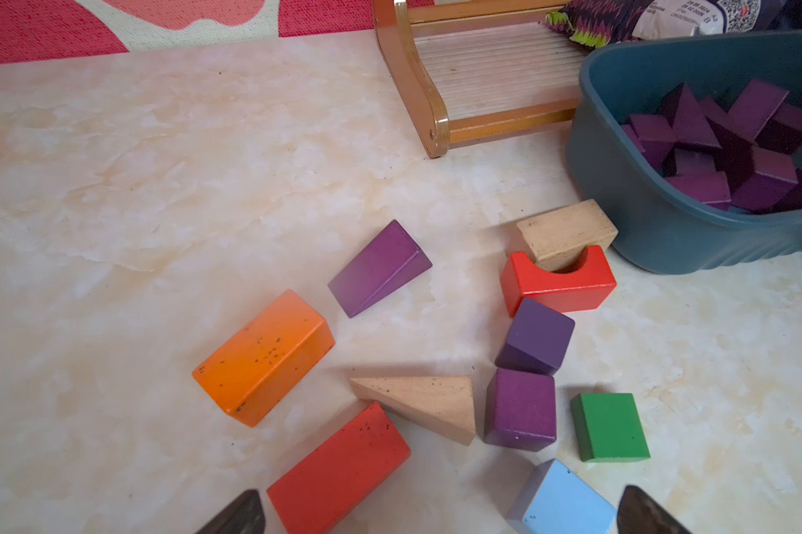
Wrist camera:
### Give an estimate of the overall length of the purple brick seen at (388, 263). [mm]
59

